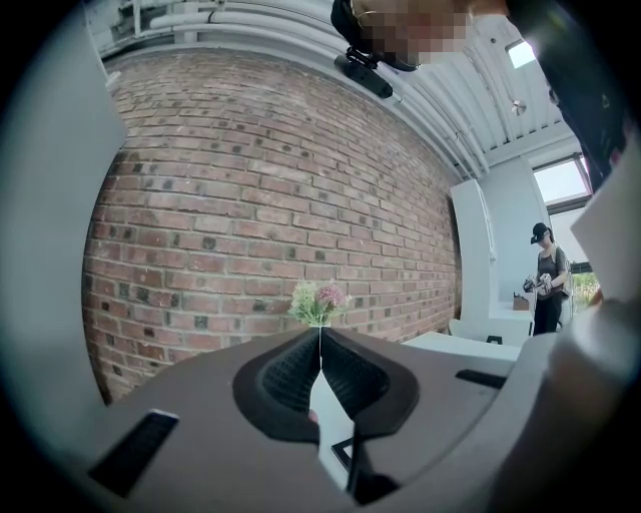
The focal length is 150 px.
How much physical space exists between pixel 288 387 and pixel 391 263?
75.1 centimetres

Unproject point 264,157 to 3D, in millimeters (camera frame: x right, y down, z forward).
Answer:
(-209, -367, 501)

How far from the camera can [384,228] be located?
2.362ft

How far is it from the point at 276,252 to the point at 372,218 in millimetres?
470

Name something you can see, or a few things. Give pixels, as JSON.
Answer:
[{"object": "person", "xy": [546, 286]}]

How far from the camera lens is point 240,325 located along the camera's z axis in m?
0.413

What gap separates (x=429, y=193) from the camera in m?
1.021

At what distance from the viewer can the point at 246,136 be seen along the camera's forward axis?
0.476 metres

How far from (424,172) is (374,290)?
1.139 meters

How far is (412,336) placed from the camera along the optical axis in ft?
2.458

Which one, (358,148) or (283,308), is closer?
(283,308)

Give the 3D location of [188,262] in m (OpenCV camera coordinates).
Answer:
(-0.391, 0.024, 0.370)

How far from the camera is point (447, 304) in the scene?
988mm

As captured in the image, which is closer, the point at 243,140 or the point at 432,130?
the point at 243,140

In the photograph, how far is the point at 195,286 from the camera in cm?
37.1

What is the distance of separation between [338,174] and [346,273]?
43.7cm

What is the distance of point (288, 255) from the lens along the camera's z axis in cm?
50.5

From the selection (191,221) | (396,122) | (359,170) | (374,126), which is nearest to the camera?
(191,221)
